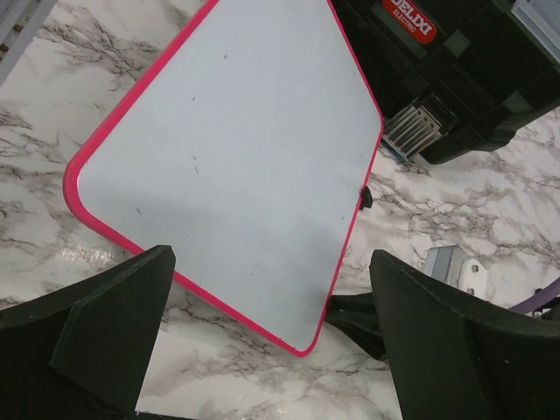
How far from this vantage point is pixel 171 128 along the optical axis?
0.688 ft

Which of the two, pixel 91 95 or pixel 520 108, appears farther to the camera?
pixel 520 108

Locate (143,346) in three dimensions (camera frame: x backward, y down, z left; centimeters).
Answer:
(-11.9, 4.6, 4.9)

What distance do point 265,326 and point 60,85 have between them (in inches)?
12.88

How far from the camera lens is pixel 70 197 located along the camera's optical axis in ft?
0.553

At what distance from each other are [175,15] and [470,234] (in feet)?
1.755

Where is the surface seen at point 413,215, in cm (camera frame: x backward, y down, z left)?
(-50.4, 0.2, -19.3)

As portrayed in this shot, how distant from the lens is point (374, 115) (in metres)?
0.459

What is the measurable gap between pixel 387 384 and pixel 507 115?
35.6 cm

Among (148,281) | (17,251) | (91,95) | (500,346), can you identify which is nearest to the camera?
(500,346)

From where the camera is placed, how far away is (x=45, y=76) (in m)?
0.356

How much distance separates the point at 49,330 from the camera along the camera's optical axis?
0.073 meters

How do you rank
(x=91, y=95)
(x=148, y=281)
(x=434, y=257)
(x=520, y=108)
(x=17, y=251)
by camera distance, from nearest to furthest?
(x=148, y=281)
(x=434, y=257)
(x=17, y=251)
(x=91, y=95)
(x=520, y=108)

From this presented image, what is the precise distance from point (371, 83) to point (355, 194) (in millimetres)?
196

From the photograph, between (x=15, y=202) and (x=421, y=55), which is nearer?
(x=15, y=202)

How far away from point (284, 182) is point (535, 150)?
0.653 meters

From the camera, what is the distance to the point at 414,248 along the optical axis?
0.486 metres

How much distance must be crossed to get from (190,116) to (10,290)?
229 millimetres

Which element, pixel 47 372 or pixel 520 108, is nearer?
pixel 47 372

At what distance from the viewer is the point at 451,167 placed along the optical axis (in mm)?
571

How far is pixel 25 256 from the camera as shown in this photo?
0.304 meters

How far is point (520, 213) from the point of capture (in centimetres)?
61.0

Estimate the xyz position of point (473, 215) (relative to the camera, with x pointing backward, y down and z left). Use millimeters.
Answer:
(-558, 2, -314)
